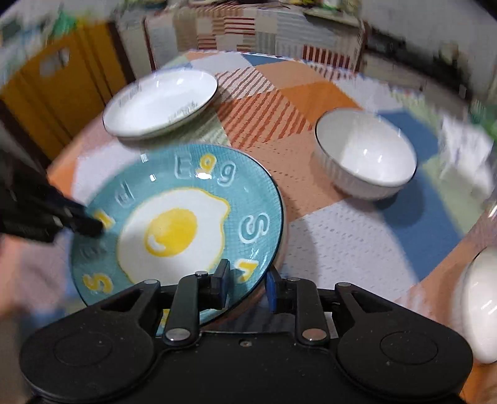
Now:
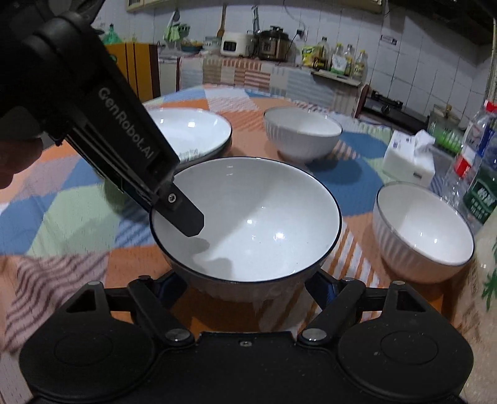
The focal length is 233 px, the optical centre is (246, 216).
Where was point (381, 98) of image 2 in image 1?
[383, 37]
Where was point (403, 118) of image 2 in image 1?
[410, 58]
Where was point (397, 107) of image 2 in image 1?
[401, 45]
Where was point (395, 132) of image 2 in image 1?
[444, 120]
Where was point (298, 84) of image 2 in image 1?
[289, 27]
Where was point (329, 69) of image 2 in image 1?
[321, 5]
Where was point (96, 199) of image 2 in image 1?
hidden
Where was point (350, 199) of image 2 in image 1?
[421, 247]
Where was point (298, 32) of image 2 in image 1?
out of view
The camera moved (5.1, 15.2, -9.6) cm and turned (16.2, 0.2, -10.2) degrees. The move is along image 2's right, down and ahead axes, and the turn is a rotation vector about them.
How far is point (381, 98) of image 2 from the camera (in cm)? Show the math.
Same point in image 1: (383, 37)
Lens distortion: too large to triangulate
Depth by eye ≈ 115.7 cm
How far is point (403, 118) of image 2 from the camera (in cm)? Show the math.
Same point in image 1: (410, 58)
Lens distortion: too large to triangulate
Depth by eye ≈ 102.7 cm
